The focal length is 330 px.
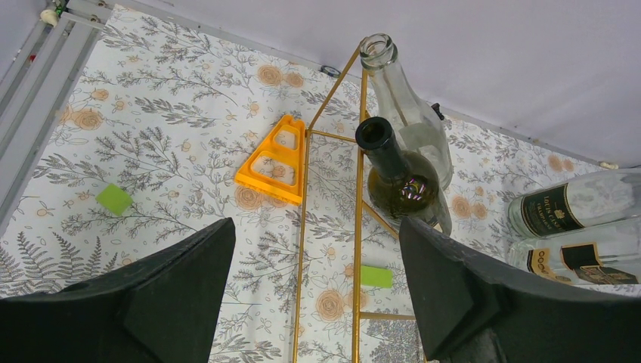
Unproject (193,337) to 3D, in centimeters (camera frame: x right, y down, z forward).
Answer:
(-4.0, 4.7, 10.0)

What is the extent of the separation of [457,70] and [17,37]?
64.7 centimetres

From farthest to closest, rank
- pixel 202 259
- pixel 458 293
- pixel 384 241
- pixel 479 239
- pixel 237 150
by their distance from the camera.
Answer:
pixel 479 239 > pixel 384 241 > pixel 237 150 > pixel 202 259 > pixel 458 293

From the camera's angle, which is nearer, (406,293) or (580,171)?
(406,293)

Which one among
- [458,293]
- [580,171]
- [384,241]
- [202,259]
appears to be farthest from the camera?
[580,171]

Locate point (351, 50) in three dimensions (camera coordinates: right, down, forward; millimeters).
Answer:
(50, -224, 539)

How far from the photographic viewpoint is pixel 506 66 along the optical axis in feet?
1.729

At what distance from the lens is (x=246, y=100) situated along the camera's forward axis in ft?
1.606

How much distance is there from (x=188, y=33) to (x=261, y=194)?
27.7 centimetres

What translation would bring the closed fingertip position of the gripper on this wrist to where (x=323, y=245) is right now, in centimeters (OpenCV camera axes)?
(0.5, 6.6, 30.8)

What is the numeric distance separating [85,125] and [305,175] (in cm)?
28.7

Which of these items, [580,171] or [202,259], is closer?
[202,259]

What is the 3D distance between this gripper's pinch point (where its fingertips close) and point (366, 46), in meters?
0.190

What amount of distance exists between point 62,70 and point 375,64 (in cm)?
42.0

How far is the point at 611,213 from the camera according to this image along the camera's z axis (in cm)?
45.3

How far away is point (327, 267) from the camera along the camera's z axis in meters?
0.449

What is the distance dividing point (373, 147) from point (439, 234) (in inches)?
5.43

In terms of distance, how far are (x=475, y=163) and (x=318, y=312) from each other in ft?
1.316

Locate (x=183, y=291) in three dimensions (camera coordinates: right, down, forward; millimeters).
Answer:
(-40, 30, 92)

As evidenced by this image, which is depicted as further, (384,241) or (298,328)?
(384,241)

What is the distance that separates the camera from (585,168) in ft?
2.335

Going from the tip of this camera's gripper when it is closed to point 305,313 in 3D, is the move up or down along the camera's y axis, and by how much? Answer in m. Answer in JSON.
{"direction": "down", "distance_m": 0.148}

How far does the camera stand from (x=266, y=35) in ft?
1.747

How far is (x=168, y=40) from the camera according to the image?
1.570ft

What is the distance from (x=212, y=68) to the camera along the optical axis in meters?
0.487

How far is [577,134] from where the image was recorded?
0.675 meters

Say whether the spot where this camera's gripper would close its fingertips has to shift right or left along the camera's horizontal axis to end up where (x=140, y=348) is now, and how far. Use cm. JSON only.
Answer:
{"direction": "left", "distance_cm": 3.8}
